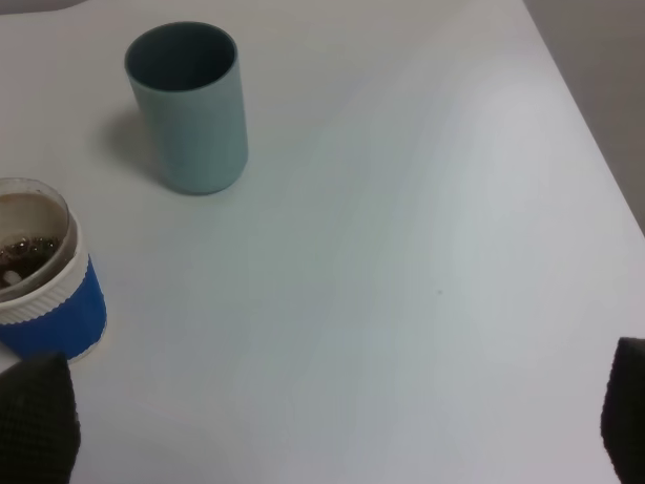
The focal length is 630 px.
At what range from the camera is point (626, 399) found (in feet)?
0.375

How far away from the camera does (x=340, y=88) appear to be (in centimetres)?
52.8

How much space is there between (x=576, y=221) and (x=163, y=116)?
0.282 meters

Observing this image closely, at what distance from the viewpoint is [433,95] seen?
52.3 centimetres

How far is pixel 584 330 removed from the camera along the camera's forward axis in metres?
0.382

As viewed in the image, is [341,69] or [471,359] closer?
[471,359]

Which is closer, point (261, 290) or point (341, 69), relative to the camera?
point (261, 290)

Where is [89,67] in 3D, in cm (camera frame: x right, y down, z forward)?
(-19.8, -14.8, 54.4)

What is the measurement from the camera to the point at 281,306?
394 millimetres

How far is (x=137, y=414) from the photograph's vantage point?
350 mm

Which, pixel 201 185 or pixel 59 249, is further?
pixel 201 185

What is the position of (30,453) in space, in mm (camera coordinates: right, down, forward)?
(-47, 34, 102)

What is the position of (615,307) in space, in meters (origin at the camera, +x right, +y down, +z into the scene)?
(0.180, 0.040, 0.393)

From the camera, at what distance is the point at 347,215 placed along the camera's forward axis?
441 millimetres

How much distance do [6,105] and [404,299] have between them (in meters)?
0.357

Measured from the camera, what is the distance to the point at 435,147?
19.06 inches

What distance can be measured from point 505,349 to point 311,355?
0.115 m

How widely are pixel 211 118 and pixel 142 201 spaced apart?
0.309ft

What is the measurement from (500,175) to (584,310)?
0.395 ft

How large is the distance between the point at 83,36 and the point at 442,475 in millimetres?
478

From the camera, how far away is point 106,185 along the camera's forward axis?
1.505ft
